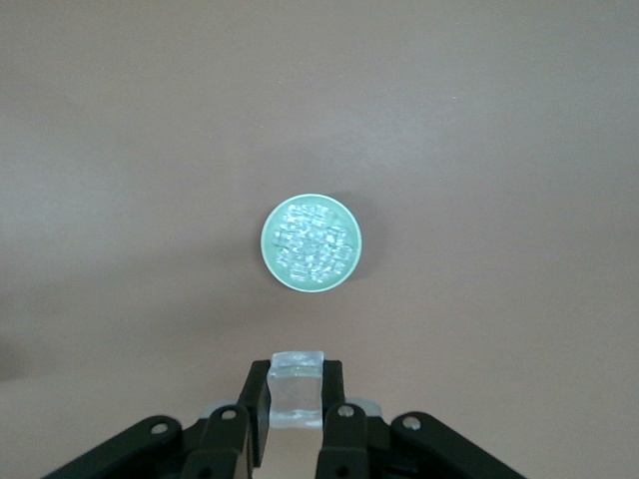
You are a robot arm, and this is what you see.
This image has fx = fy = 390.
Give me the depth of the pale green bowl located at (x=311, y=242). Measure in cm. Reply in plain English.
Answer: In camera coordinates, the pale green bowl located at (x=311, y=242) has a depth of 55.2cm.
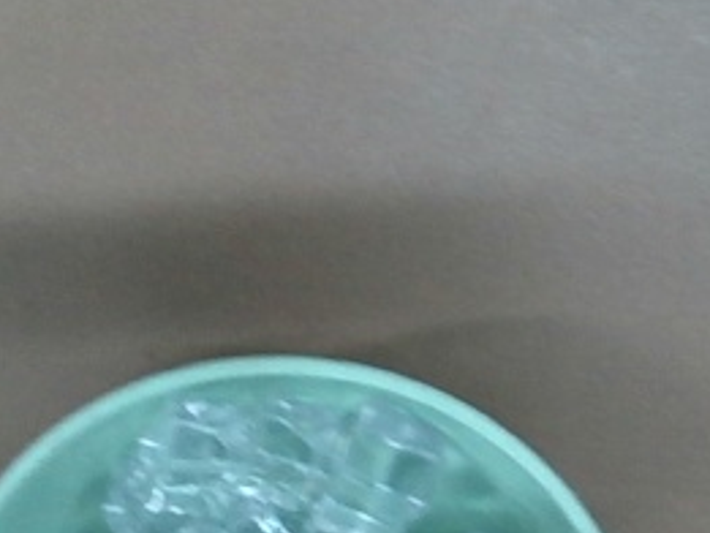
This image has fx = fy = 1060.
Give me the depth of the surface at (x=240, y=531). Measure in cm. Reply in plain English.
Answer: In camera coordinates, the surface at (x=240, y=531) has a depth of 22.3cm.
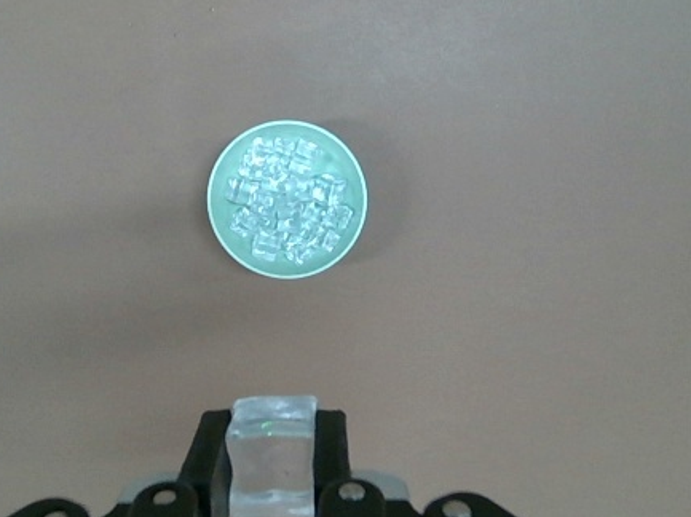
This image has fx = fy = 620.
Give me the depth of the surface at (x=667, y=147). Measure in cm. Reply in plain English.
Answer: In camera coordinates, the surface at (x=667, y=147) has a depth of 56.8cm.
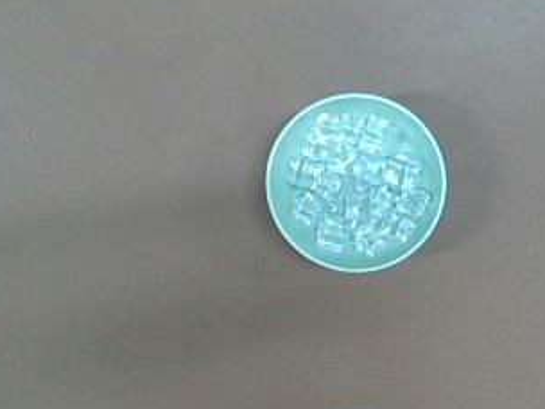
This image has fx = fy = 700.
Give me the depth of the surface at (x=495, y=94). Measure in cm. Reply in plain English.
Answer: In camera coordinates, the surface at (x=495, y=94) has a depth of 53.3cm.
